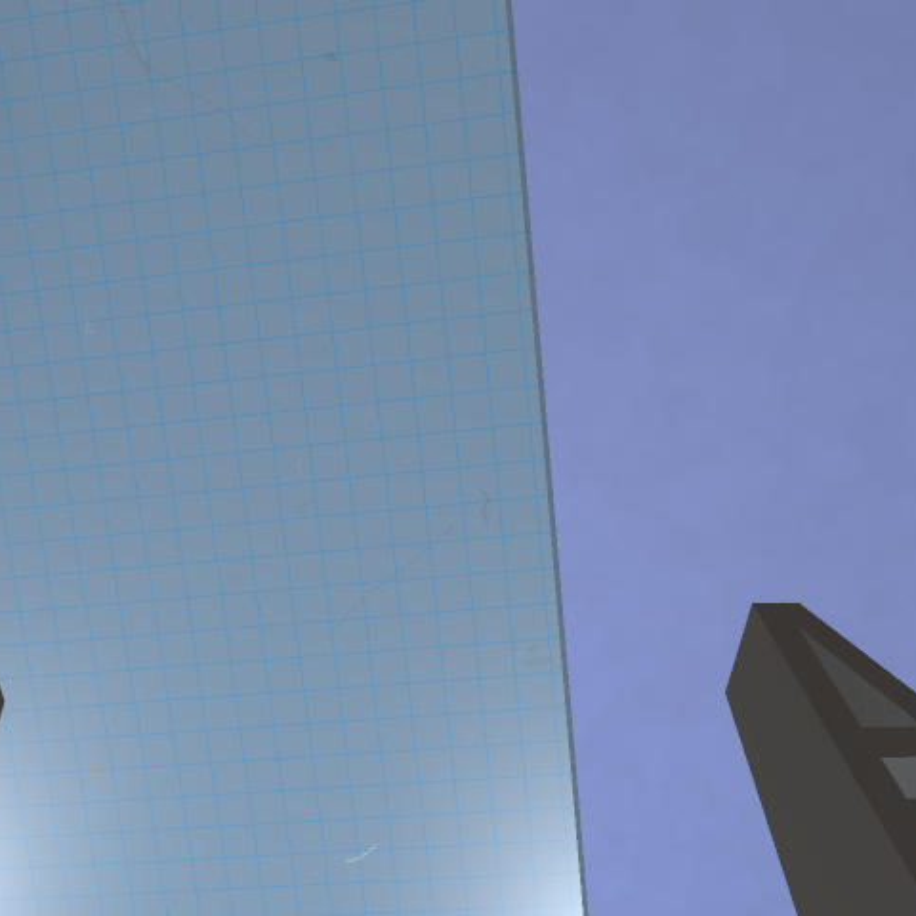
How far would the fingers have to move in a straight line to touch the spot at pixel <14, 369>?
27.2 cm

